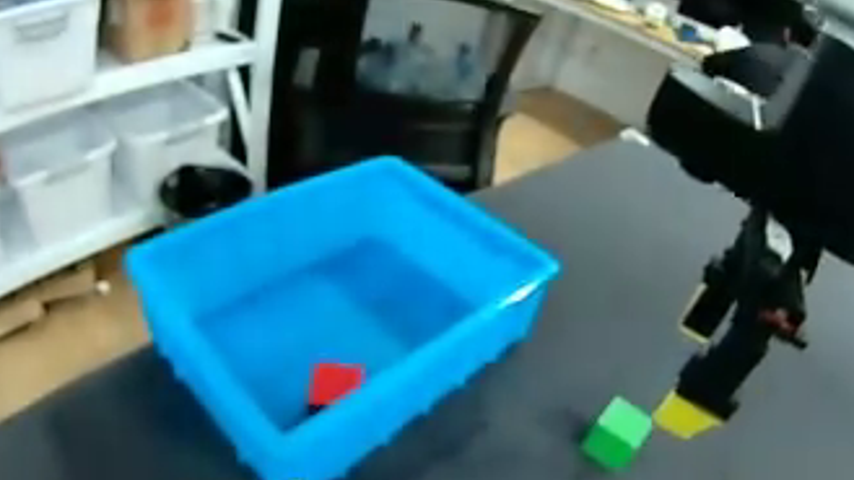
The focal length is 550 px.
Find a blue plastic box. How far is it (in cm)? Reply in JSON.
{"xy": [362, 265], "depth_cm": 41.6}
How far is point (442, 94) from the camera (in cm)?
117.1
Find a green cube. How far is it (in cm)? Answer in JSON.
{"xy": [621, 429], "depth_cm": 32.6}
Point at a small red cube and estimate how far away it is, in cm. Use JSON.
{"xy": [325, 382], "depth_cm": 28.8}
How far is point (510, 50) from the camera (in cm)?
109.3
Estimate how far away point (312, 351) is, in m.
0.339
